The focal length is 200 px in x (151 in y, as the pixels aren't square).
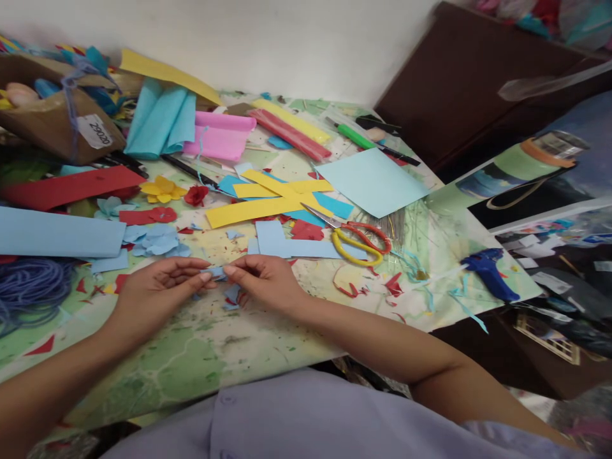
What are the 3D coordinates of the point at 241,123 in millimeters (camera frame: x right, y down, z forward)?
(-134, -290, 400)

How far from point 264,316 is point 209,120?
0.497m

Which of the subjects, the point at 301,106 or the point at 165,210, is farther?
the point at 301,106

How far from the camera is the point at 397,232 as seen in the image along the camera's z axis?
42.8 centimetres

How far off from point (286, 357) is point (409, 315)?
207 mm

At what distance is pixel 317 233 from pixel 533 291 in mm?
461

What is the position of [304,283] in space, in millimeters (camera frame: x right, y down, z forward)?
(-4, 111, 310)

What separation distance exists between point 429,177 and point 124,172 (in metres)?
0.693

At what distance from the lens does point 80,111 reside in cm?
25.0

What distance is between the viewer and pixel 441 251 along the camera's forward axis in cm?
43.7

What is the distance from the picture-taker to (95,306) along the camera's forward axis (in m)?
0.217

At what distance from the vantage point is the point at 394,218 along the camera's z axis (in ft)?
1.472

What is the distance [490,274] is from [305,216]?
0.365 meters

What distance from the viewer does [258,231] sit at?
0.334 metres

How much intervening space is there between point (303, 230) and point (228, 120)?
0.341 metres

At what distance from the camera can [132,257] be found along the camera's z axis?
0.843ft

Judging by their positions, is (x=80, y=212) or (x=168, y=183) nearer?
(x=80, y=212)

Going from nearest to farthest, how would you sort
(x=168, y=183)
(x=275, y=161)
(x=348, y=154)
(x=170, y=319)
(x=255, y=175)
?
(x=170, y=319) → (x=168, y=183) → (x=255, y=175) → (x=275, y=161) → (x=348, y=154)

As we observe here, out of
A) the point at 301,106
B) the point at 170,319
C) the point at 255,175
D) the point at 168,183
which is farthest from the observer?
the point at 301,106

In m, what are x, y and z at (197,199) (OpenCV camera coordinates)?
(-0.182, -0.065, 0.312)

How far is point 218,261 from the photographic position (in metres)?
0.291

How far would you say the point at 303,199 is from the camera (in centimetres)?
39.7

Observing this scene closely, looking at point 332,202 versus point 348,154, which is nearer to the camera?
point 332,202
